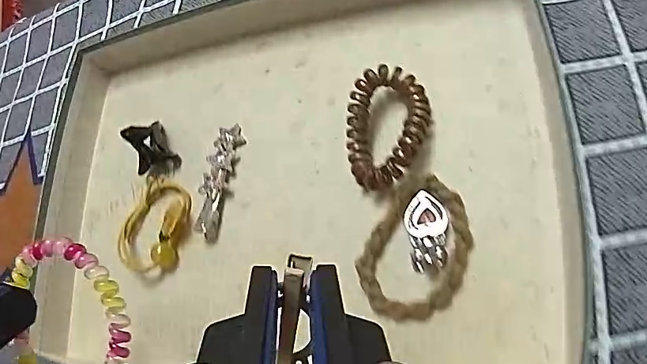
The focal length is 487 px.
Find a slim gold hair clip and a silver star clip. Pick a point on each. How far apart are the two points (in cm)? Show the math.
Slim gold hair clip: at (295, 333), depth ≈ 12.4 cm
Silver star clip: at (216, 190), depth ≈ 25.1 cm
Offset across the image ≈ 5.0 cm
Depth offset = 25.1 − 12.4 = 12.7 cm
Distance = √(offset across the image² + depth offset²) = √(5.0² + 12.7²) = 13.6 cm
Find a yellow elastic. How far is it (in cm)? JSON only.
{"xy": [156, 230], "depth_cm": 26.6}
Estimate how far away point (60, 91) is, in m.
0.367
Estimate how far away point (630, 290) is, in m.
0.159
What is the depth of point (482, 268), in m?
0.189
